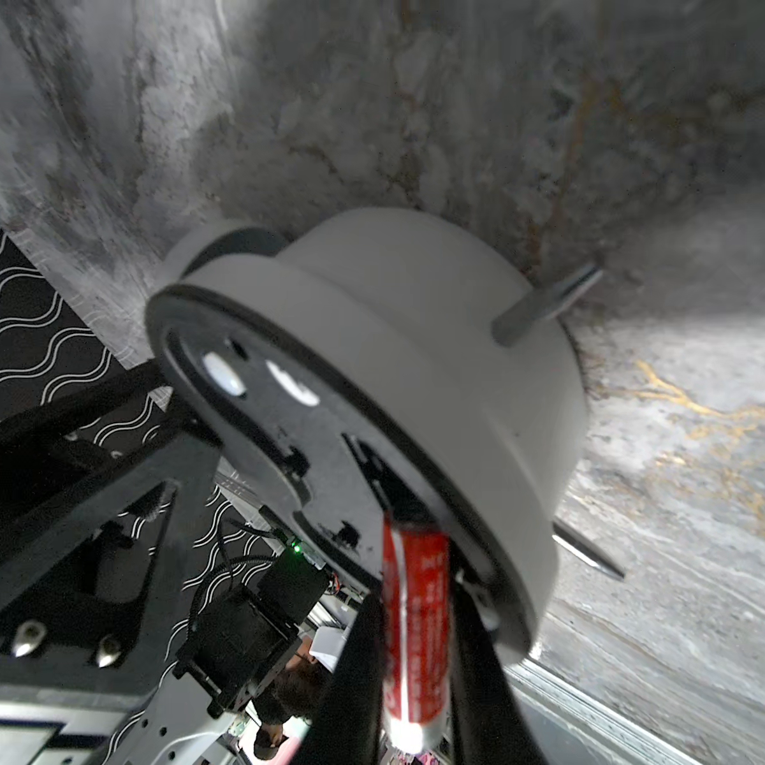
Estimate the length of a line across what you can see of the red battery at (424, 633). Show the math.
True size ≈ 1.2 cm
Edges: (385, 634), (449, 633)
Size in the image = √((449 − 385)² + (634 − 633)²) = 64 px
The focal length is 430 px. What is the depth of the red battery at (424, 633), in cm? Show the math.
Distance = focal length × true size ÷ size in the image = 430 × 1.2 ÷ 64 = 8.1 cm
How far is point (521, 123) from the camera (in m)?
0.079
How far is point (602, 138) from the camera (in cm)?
7.2
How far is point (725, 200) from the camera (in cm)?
6.7
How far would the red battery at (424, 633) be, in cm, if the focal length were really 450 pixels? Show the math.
Distance = focal length × true size ÷ size in the image = 450 × 1.2 ÷ 64 = 8.4 cm
